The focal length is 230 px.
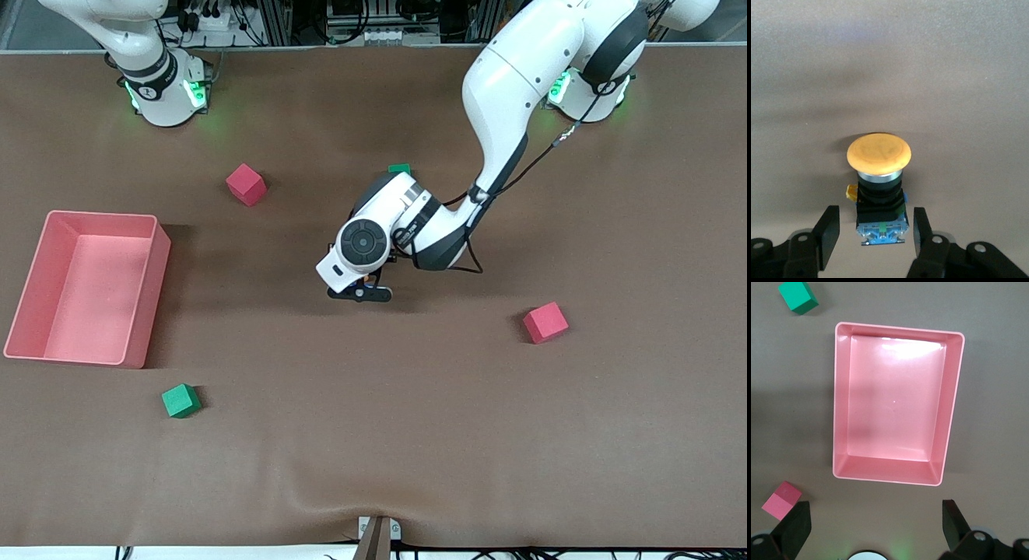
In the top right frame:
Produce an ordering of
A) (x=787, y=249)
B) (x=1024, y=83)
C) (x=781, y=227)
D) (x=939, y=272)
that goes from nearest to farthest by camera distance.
(x=939, y=272)
(x=787, y=249)
(x=1024, y=83)
(x=781, y=227)

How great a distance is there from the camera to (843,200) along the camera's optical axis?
17.9cm

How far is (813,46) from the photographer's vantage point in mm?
126

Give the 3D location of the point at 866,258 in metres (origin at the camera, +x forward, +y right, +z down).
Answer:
(0.213, -0.022, 0.111)

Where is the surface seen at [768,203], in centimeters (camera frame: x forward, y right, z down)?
(17.5, -9.3, 4.9)

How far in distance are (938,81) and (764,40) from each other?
0.100 m

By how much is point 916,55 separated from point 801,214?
0.147 m

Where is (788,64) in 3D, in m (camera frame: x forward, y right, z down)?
(0.129, -0.057, -0.042)

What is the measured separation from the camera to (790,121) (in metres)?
0.145

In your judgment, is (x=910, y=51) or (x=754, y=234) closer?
(x=910, y=51)

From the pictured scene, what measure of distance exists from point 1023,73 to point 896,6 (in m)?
0.086

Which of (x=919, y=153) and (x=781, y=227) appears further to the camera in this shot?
(x=781, y=227)

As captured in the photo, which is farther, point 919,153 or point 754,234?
point 754,234

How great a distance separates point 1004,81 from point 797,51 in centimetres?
12.4

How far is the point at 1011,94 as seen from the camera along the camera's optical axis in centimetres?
14.7

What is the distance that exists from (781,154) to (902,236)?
100 mm

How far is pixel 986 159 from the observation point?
6.65 inches

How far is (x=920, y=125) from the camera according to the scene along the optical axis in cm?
15.3

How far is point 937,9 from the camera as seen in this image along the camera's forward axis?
0.399ft

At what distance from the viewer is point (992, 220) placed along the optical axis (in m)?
0.200

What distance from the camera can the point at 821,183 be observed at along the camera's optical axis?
170 mm

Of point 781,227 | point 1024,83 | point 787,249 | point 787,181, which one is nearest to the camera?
point 787,249

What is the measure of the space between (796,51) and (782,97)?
1.14 inches
